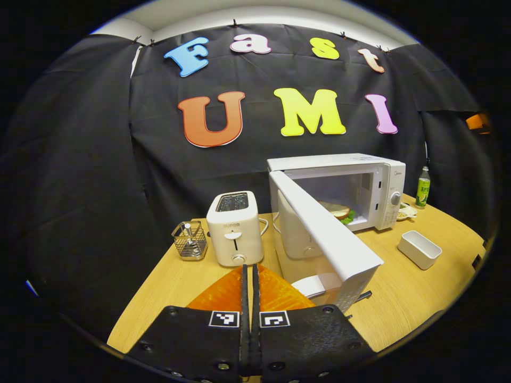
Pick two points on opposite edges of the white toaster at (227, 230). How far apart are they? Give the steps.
True size ~ 11.3 cm
Edges: (210, 233), (260, 225)
Size in pixels = sqrt((260 - 210)**2 + (233 - 225)**2) = 51 px
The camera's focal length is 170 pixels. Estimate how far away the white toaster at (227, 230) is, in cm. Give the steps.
Depth = focal length * true size / size in pixels = 170 * 11.3 / 51 = 37.7 cm
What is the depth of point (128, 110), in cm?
54.0
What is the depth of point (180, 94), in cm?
61.0
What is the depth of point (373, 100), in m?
0.65
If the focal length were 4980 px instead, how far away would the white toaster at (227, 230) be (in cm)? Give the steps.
Depth = focal length * true size / size in pixels = 4980 * 11.3 / 51 = 1103.4 cm
